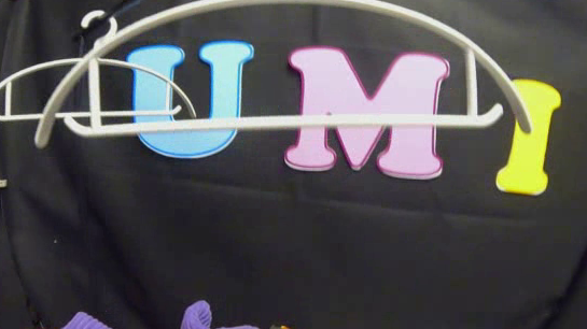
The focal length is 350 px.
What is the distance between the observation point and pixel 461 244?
0.724m

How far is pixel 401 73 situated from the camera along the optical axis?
0.713m

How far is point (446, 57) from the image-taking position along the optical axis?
2.290ft

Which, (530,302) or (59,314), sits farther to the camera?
(59,314)

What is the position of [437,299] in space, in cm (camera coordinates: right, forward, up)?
(36.5, 74.4, -37.3)

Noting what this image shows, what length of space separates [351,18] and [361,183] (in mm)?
419

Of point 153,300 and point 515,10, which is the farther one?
point 153,300

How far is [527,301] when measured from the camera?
0.724 meters

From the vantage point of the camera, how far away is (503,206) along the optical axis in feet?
2.312

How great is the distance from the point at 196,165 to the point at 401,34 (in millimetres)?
581

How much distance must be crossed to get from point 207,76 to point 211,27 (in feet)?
0.457

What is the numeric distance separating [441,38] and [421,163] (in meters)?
0.331

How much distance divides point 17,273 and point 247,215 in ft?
3.019

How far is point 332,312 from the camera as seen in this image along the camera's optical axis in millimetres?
778

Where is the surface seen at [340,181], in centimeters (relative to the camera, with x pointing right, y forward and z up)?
(10.3, 73.9, -4.0)

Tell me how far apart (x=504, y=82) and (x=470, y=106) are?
37mm

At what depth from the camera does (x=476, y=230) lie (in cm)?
71.7

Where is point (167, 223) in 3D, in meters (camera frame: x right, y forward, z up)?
(-0.313, 0.809, -0.166)

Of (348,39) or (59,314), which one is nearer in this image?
(348,39)

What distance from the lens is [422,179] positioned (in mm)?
718

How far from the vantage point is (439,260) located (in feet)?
2.405
